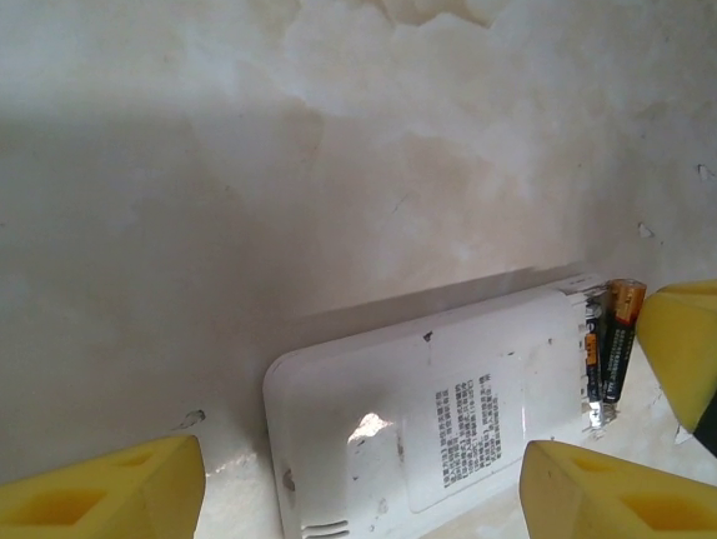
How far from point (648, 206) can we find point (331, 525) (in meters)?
0.17

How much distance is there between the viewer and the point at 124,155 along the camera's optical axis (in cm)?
9.8

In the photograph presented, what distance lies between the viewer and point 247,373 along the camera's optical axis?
0.11m

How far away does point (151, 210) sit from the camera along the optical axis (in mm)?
101

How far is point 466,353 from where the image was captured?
0.408 feet

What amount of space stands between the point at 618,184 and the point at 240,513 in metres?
0.17

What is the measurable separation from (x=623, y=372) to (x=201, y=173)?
143 mm

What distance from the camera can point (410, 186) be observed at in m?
0.13

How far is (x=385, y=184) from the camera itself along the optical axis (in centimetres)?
13.0

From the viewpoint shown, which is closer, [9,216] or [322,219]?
[9,216]

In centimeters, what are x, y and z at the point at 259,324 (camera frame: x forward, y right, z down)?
(11.4, -2.3, 1.3)

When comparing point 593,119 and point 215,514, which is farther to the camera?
point 593,119

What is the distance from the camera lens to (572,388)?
0.15 metres

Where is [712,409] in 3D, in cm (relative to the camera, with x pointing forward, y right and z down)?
(12.6, 9.3, 3.7)

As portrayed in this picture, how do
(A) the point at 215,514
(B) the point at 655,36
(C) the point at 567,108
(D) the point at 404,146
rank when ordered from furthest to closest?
(B) the point at 655,36 → (C) the point at 567,108 → (D) the point at 404,146 → (A) the point at 215,514

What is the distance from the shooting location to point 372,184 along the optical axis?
0.421 feet

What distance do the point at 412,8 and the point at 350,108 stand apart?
0.113ft

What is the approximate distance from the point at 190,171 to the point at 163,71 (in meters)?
0.02

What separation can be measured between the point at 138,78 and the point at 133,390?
0.06m

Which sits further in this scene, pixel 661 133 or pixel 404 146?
pixel 661 133

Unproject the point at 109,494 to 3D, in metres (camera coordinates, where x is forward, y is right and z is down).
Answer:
(0.068, -0.035, 0.032)

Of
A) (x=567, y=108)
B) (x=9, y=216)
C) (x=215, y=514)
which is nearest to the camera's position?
(x=9, y=216)

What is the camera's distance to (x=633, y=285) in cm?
15.7
